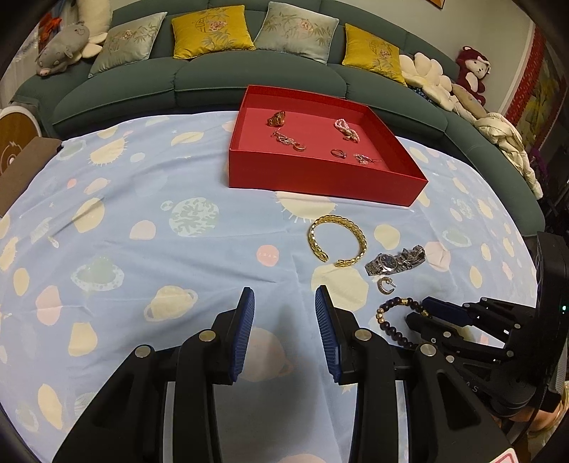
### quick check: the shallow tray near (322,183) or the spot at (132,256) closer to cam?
the spot at (132,256)

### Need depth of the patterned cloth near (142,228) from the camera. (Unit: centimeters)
18.4 cm

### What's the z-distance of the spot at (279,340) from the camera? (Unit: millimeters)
152 mm

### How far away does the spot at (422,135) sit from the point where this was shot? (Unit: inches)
36.7 in

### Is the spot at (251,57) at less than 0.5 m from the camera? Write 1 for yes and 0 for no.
0

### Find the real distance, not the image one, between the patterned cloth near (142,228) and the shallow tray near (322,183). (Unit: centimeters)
19.3 cm

